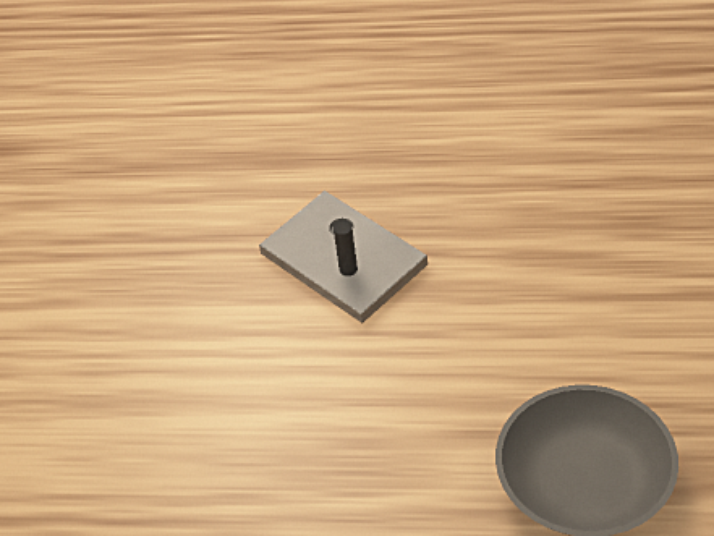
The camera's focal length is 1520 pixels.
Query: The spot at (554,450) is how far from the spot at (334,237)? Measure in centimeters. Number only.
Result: 17.8
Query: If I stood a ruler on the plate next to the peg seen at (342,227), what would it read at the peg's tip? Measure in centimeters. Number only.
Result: 3.4
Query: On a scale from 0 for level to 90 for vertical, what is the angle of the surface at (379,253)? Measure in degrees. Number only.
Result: 0
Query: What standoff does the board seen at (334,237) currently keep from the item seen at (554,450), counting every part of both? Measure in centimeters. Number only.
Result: 10.5
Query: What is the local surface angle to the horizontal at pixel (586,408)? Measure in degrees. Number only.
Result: 46
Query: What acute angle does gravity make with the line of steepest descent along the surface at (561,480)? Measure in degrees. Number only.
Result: 90
